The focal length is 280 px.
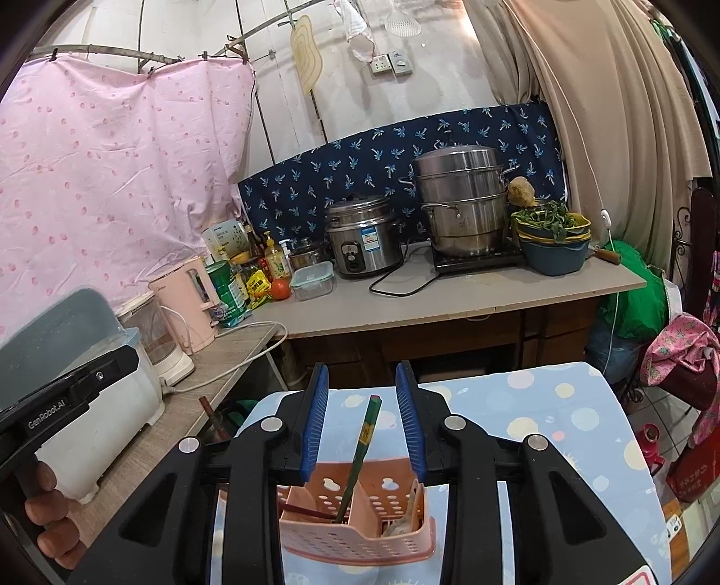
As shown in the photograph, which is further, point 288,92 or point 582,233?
point 288,92

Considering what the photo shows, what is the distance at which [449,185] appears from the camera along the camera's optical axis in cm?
69.9

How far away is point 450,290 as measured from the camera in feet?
2.348

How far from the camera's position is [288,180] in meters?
1.127

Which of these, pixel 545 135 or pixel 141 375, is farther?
pixel 545 135

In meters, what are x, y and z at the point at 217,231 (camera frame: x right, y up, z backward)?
(-0.627, 0.307, -1.070)

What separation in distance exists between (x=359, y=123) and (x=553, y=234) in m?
0.937

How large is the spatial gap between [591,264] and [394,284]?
2.102 ft

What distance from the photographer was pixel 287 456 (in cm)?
6.7

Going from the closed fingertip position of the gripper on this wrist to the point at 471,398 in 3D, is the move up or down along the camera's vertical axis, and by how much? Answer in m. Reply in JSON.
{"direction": "down", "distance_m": 0.119}

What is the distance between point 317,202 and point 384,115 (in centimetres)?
50.0

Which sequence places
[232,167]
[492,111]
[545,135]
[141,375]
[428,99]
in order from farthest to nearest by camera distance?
[232,167] > [428,99] > [492,111] > [545,135] > [141,375]

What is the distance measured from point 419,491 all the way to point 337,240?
0.824 meters

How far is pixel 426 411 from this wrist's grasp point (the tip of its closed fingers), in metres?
0.049

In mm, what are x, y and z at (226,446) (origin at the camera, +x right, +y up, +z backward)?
(-42, -45, -71)

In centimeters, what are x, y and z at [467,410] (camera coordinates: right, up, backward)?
(16.4, -16.9, -39.0)

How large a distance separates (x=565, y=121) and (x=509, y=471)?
1169 millimetres

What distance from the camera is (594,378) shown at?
33.9 centimetres

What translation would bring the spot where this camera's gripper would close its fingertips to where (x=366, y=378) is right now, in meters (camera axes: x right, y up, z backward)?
(0.016, -0.217, -0.778)

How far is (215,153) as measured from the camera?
0.939m

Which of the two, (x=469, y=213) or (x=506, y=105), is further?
(x=506, y=105)

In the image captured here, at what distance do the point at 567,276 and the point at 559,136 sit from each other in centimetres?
60.0

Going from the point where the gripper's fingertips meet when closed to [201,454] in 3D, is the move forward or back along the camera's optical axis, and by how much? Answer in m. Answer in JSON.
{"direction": "back", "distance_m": 0.069}

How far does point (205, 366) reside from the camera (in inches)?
23.68

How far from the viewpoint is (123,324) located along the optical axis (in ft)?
1.542

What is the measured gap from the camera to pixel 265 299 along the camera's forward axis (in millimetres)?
988

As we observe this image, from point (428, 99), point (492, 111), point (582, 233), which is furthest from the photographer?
point (428, 99)
